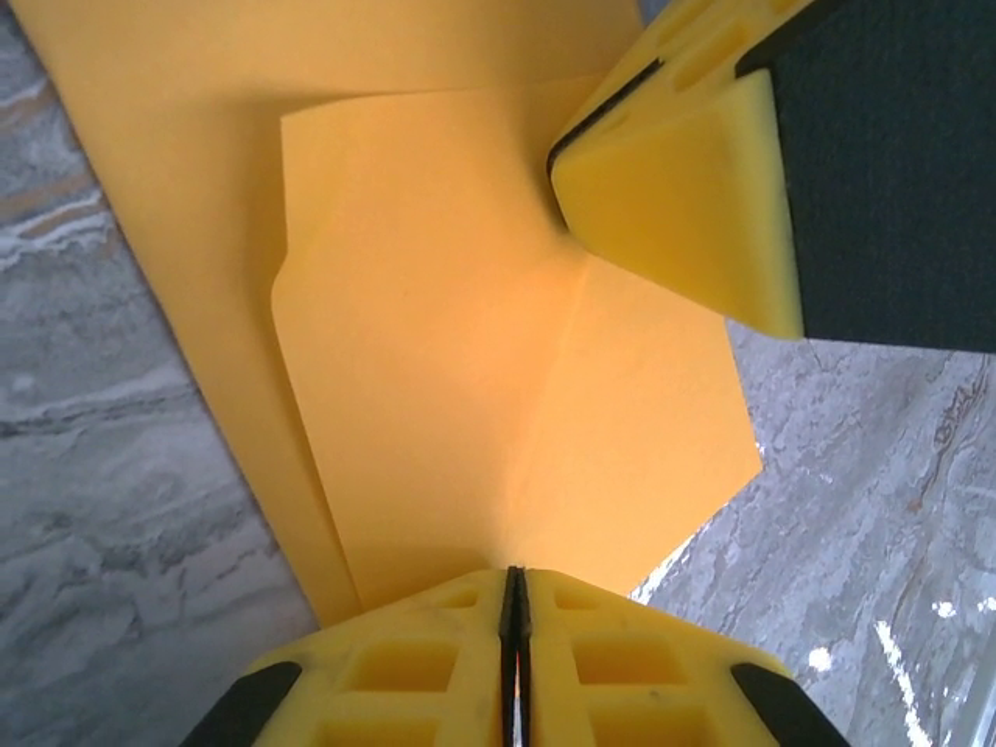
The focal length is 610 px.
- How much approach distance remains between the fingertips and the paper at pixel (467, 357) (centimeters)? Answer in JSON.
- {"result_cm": 1.5}
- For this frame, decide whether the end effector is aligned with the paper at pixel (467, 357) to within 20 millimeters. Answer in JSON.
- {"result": false}
